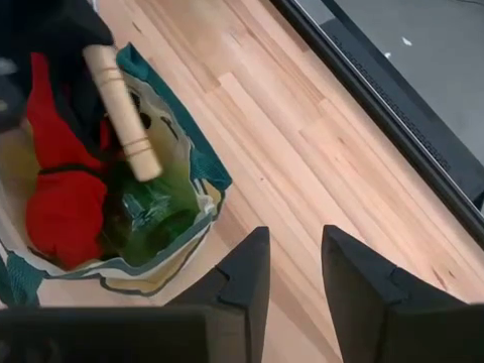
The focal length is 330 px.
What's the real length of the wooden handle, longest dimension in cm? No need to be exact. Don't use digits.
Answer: nine centimetres
